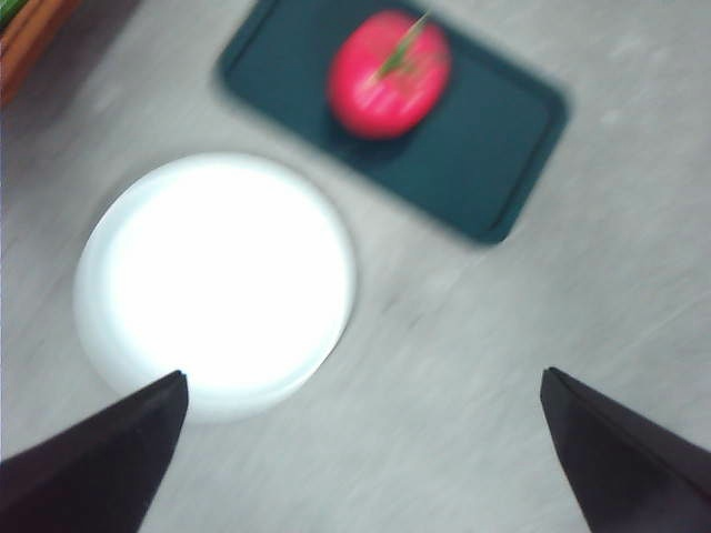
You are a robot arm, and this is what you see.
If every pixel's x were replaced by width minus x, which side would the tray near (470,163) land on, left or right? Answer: Left
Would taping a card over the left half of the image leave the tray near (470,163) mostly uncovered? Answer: Yes
